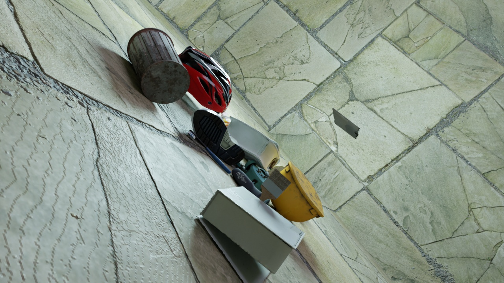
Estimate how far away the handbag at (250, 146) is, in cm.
122.2
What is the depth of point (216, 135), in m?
1.024
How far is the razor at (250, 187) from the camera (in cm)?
100.2
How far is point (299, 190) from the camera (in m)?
1.103
